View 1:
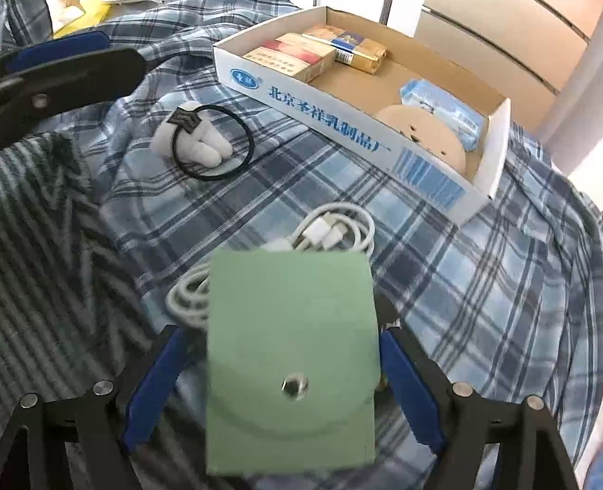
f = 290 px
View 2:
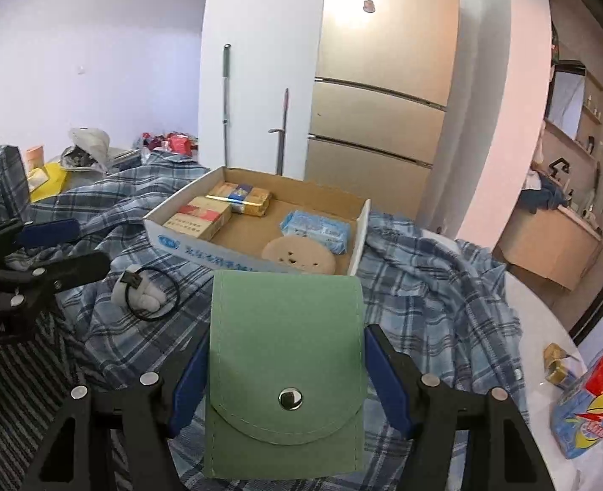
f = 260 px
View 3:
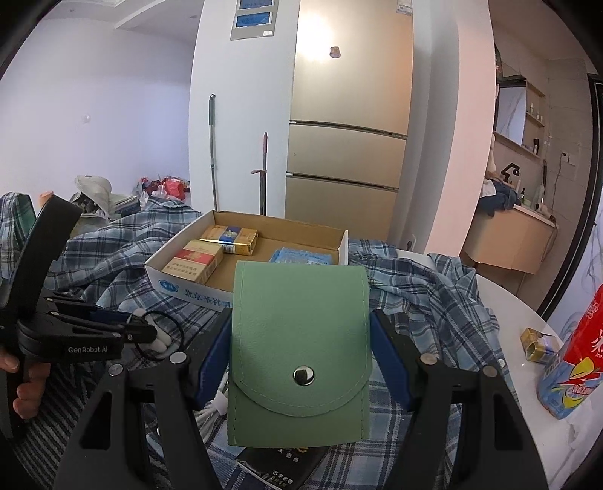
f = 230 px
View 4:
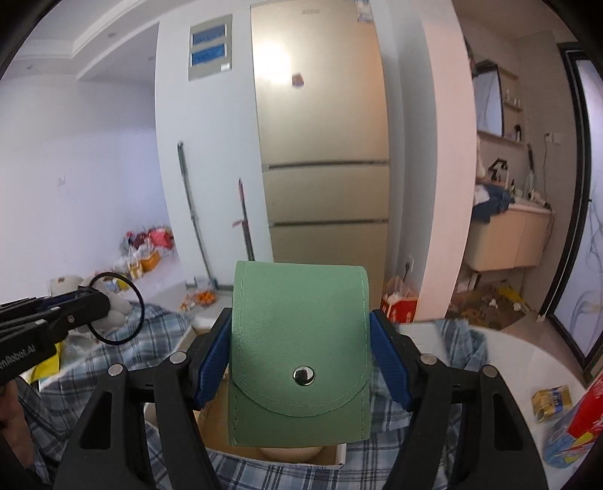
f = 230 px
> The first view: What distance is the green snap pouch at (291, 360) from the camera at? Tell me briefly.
I'd estimate 10.5 cm.
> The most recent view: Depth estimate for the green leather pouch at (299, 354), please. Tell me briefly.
Depth: 9.9 cm.
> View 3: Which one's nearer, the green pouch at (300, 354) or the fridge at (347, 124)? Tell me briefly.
The green pouch is nearer the lens.
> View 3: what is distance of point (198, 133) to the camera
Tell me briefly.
Close to 146.0 cm.
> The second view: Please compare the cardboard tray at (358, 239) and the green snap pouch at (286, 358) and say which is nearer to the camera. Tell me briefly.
Going with the green snap pouch.
